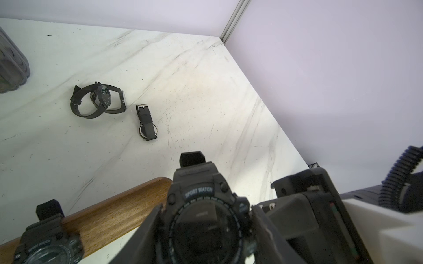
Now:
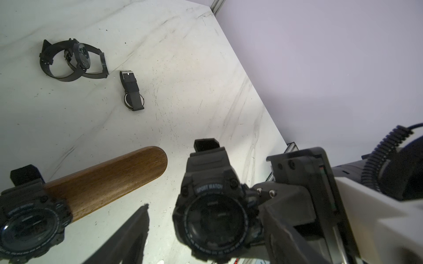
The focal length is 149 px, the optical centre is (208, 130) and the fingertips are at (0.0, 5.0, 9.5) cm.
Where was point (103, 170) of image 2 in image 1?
[115, 204]
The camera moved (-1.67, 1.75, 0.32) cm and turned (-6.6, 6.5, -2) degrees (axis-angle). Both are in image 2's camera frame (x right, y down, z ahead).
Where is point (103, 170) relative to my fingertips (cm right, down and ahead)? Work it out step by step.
In image 1: (115, 204)
Lens distortion: small, but non-square pixels can throw off triangulation
Depth by eye: about 19.1 cm
Right of the camera: about -13.4 cm
Down from the camera: about 4.8 cm
From the fingertips = (right, down, depth) - fingertips = (-13.4, 4.8, 19.1) - (0.0, 5.0, 9.5) = (-13.4, -0.2, 9.6) cm
Between the fingers? no
